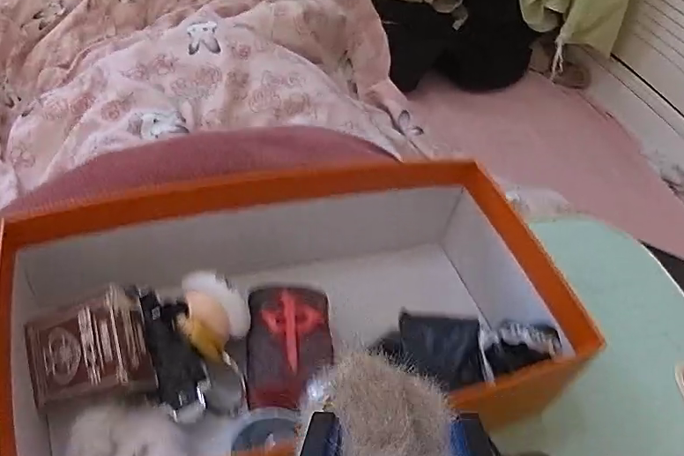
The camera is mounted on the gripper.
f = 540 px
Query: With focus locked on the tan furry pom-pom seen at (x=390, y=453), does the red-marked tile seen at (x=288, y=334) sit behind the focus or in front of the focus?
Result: Behind the focus
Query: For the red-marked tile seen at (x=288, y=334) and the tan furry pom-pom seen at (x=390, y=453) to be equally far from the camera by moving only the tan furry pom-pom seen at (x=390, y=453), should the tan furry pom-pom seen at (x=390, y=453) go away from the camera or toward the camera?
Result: Away from the camera
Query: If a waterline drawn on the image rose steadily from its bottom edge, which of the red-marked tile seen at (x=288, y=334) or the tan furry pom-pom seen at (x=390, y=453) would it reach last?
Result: The red-marked tile
